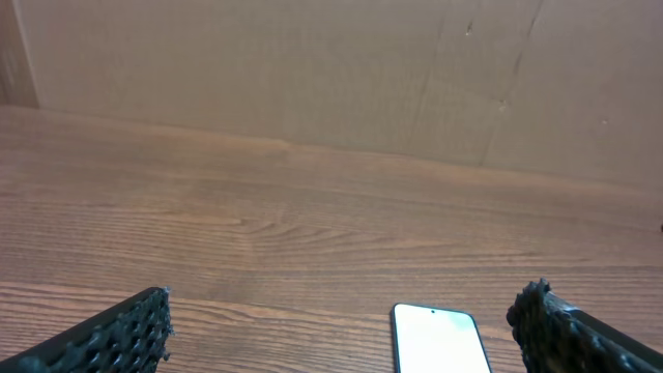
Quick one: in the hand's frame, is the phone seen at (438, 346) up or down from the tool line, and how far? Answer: down 16.9 cm
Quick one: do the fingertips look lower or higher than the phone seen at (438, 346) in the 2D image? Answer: higher
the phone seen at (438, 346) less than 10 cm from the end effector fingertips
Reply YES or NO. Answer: NO
